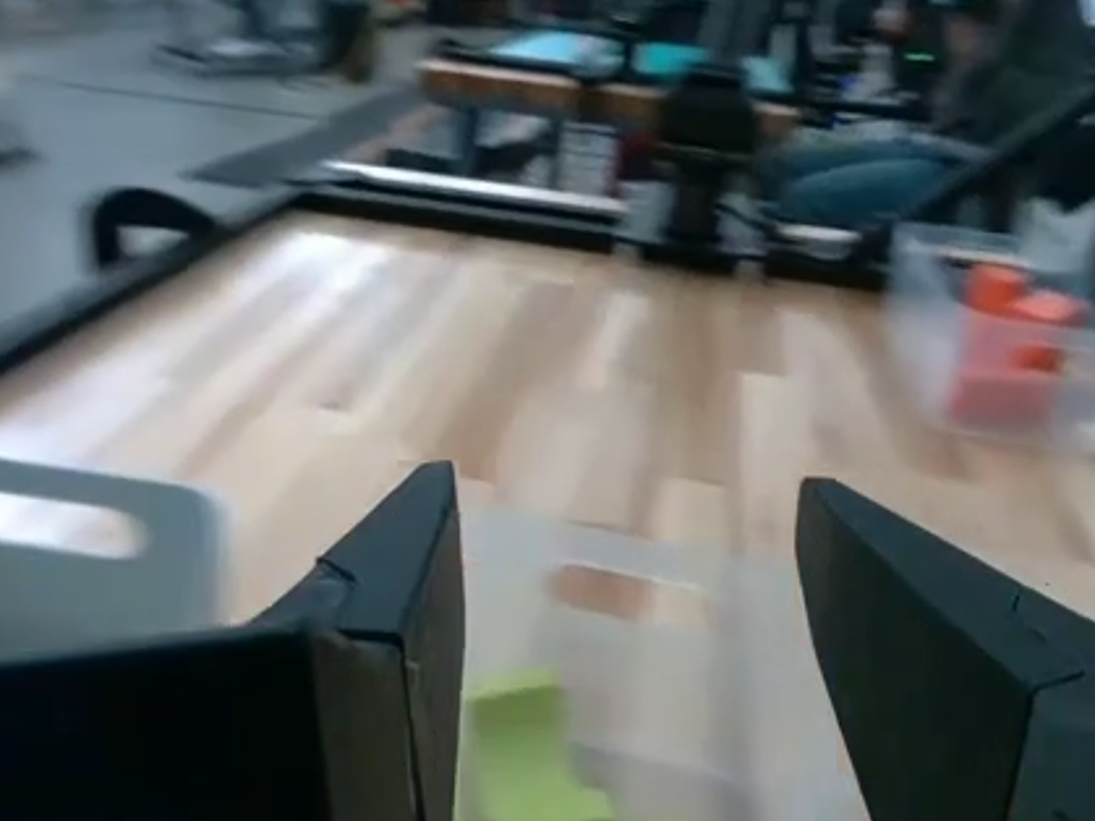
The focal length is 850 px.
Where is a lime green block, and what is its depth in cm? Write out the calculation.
Location: (534, 759)
Opposite edges: (477, 789), (569, 751)
Size in pixels = √((569 − 477)² + (789 − 751)²) = 100 px
Physical size ≈ 3.0 cm
Distance = focal length × physical size / size in pixels = 850 × 3.0 / 100 = 25.5 cm
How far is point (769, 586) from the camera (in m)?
0.377
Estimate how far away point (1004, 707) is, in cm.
6.0
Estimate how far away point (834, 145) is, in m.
2.157
